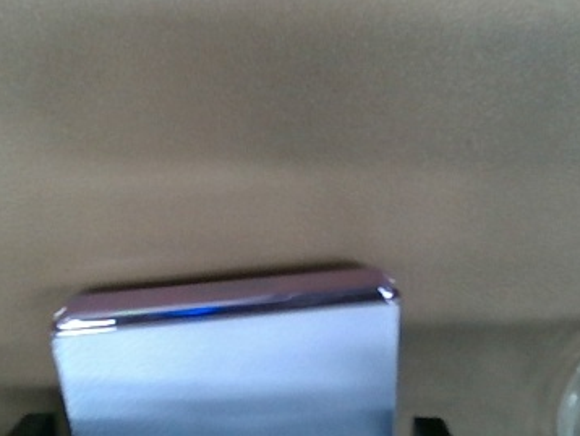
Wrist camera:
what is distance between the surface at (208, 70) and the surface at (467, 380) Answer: 107 mm.
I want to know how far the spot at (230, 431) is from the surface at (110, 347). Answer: 35 mm.
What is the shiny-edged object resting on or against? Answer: It is against a plain brownish-beige surface.
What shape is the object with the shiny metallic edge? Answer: Rectangular with rounded corners
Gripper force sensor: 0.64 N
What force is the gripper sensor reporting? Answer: 0.64 N
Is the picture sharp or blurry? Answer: The picture is rather blurry and grainy.
